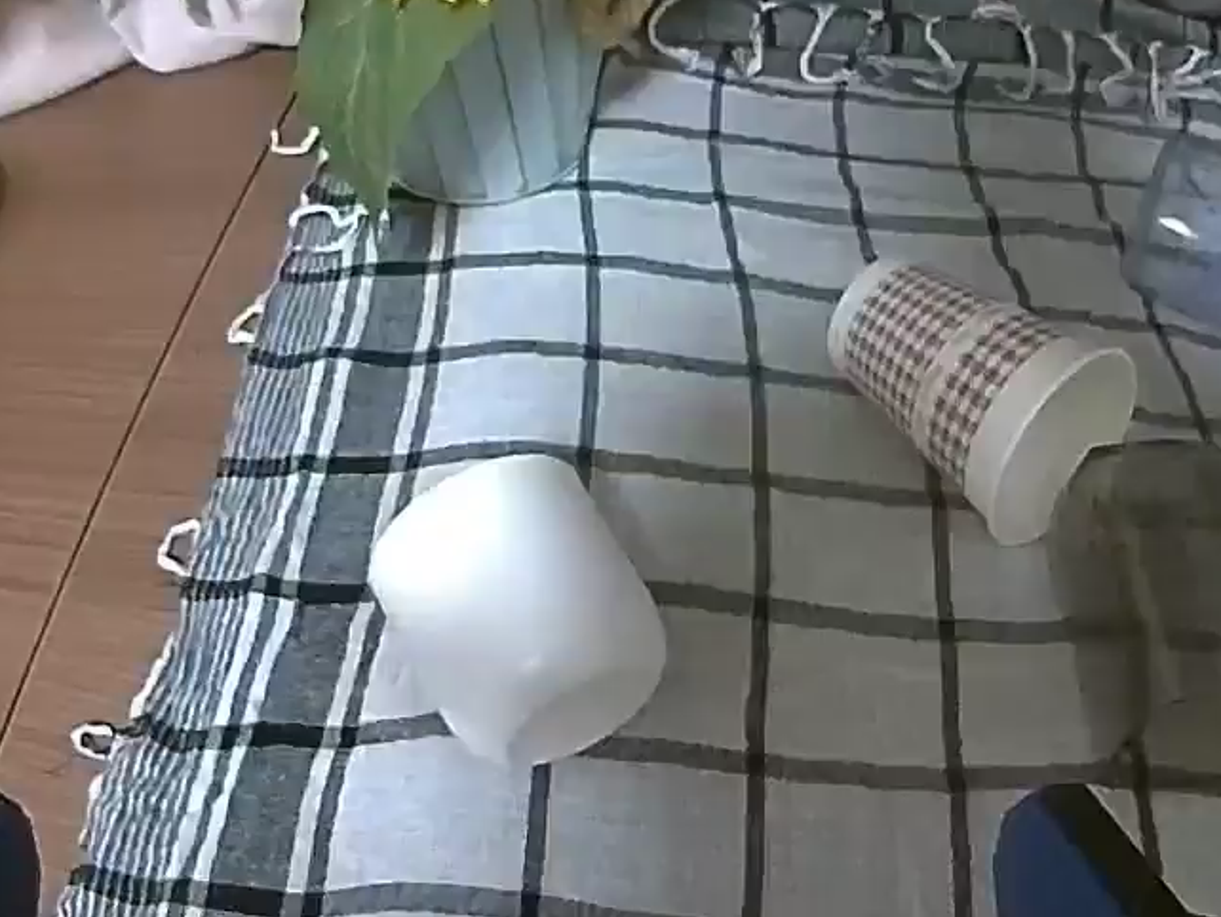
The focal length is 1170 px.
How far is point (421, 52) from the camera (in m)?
0.350
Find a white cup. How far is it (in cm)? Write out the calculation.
Pixel: (522, 609)
Edge pixels: (437, 484), (598, 741)
Size in pixels = √((598 − 437)² + (741 − 484)²) = 303 px
Physical size ≈ 8.4 cm
Depth = focal length × physical size ÷ size in pixels = 1170 × 8.4 ÷ 303 = 32.4 cm
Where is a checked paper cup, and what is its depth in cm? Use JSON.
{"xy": [978, 371], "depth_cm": 34.6}
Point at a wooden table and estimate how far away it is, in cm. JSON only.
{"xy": [75, 390], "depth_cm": 45.6}
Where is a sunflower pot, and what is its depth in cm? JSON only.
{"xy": [493, 86], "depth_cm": 45.8}
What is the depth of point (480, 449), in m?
0.412
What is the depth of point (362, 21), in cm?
37.0
